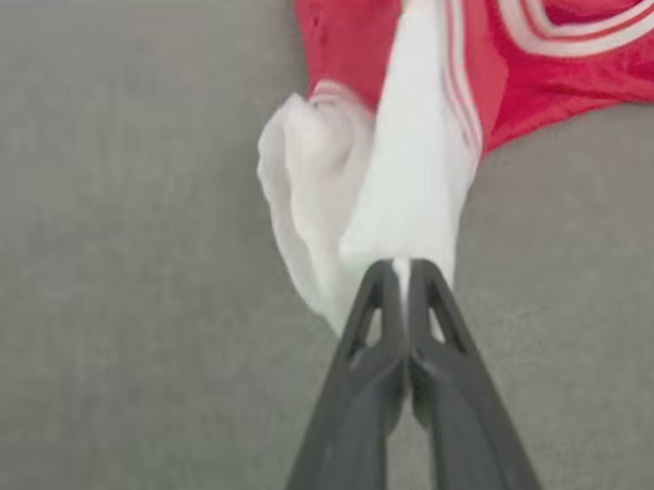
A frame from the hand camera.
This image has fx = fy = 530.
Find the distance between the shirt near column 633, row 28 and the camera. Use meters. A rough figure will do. Around 0.25 m
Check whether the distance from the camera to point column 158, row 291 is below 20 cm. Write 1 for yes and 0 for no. 0
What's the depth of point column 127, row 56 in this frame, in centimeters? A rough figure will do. Around 30 cm
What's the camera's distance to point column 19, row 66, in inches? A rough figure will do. Around 12 in
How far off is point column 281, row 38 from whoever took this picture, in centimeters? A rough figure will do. Around 31 cm
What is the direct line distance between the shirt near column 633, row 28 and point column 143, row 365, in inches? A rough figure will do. Around 11 in
